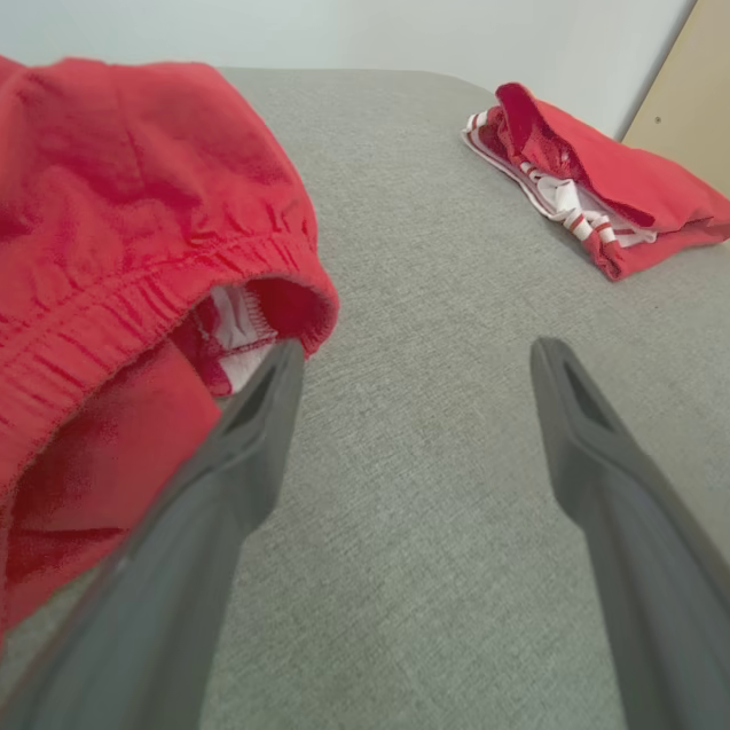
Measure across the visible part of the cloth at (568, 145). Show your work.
True span ≈ 16.5 cm
Endpoints: (504, 85), (680, 249)
Apparent span = √((680 - 504)² + (249 - 85)²) = 241 px
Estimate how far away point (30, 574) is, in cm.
12.6
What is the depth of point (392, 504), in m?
0.188
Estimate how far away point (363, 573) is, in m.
0.169
